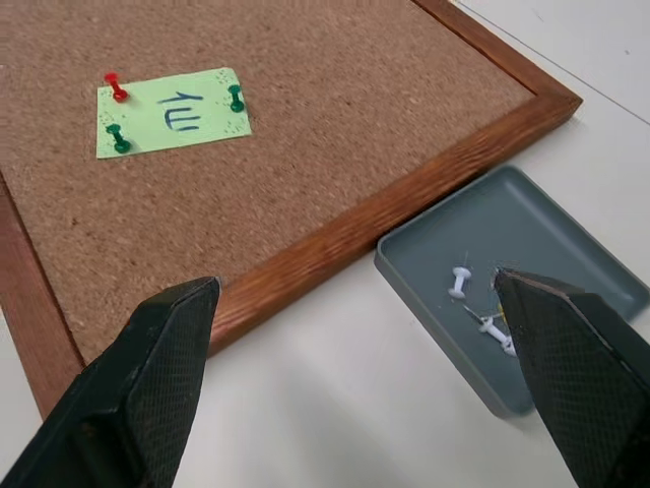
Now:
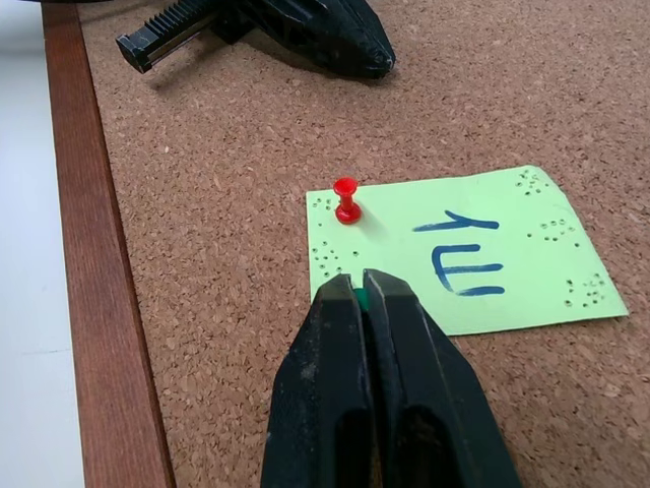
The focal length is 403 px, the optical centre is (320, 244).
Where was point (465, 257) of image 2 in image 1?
[182, 113]
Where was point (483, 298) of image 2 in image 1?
[188, 131]
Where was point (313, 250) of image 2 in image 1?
[99, 116]
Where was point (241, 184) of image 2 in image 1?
[55, 85]
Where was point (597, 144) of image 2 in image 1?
[268, 54]
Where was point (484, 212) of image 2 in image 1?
[197, 92]
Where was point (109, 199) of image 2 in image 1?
out of view
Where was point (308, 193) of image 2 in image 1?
[98, 88]
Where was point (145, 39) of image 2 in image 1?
out of view
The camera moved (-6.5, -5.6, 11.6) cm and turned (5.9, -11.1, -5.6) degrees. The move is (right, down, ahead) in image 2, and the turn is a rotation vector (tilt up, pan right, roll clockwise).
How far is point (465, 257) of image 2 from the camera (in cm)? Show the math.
In image 1: (182, 113)
Lens distortion: small
Without the rotation = (182, 113) rotated by (-5.9, 11.1, 5.6) degrees = (278, 154)
Parallax in x = 278 - 465 = -187 px
Pixels from centre = 278 - 320 = -42 px
Depth = (focal length · move right - pixels from centre · move ahead) / parallax = (403 · (-6.5) - (-42) · 11.6) / (-187) = (-2619.5 - (-487.2)) / (-187) = -2132.3 / (-187) = 11.4 cm
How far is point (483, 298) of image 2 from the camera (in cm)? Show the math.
In image 1: (188, 131)
Lens distortion: small
Without the rotation = (188, 131) rotated by (-5.9, 11.1, 5.6) degrees = (281, 170)
Parallax in x = 281 - 483 = -202 px
Pixels from centre = 281 - 320 = -39 px
Depth = (focal length · move right - pixels from centre · move ahead) / parallax = (403 · (-6.5) - (-39) · 11.6) / (-202) = (-2619.5 - (-452.4)) / (-202) = -2167.1 / (-202) = 10.7 cm
